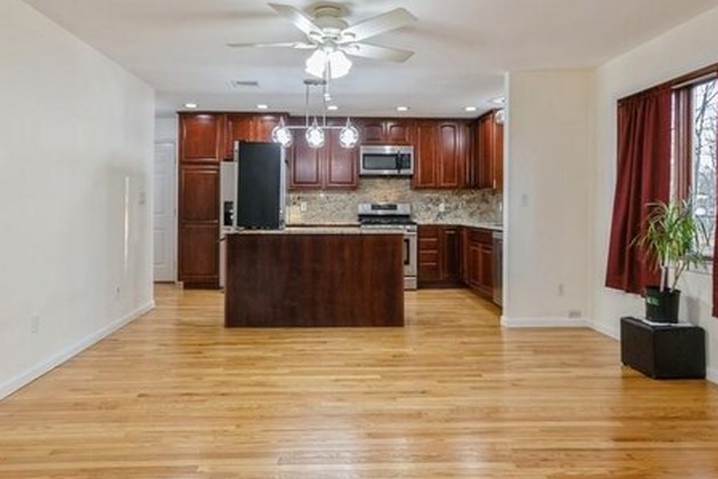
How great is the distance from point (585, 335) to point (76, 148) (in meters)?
4.48

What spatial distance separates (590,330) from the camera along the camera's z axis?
206 inches

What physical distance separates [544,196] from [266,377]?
313 centimetres

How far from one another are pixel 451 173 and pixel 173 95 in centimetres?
386

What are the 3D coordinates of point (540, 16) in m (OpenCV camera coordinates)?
(1.21, -1.49, 3.69)

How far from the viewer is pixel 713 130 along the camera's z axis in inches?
153

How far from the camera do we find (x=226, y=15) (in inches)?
139

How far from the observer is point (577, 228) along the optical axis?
5.38 meters

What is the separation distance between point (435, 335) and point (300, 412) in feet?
6.93

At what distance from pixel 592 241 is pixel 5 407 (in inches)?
189

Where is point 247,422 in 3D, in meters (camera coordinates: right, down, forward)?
(-0.59, 0.96, 3.01)

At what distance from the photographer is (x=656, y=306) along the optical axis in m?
3.93

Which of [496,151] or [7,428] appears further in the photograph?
[496,151]

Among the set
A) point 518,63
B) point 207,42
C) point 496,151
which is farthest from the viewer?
point 496,151

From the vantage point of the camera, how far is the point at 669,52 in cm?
408

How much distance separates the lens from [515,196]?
536cm

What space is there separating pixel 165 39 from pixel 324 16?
1.47 m

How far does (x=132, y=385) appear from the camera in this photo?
3.58 metres

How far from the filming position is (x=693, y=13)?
3.67 meters

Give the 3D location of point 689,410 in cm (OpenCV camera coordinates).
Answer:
(184, 94, 325)

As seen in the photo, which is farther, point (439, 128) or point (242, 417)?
point (439, 128)

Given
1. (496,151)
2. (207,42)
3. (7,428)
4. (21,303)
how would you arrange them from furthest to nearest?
(496,151) > (207,42) > (21,303) > (7,428)

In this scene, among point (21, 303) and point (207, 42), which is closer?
point (21, 303)
